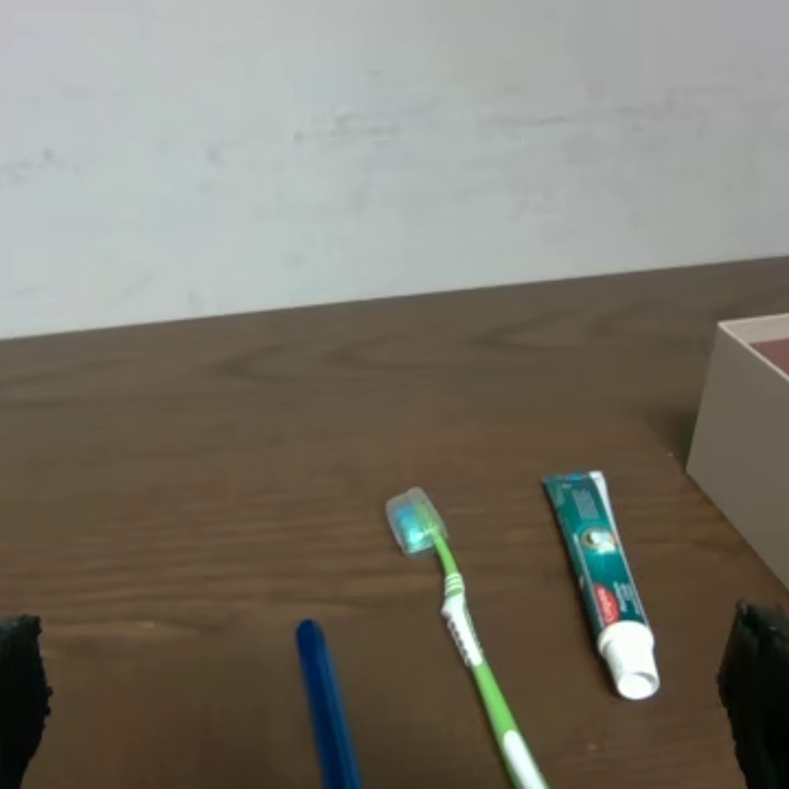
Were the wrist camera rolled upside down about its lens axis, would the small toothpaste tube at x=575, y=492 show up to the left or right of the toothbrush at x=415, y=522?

Left.

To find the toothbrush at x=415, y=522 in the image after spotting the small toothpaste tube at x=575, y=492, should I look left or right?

Left.

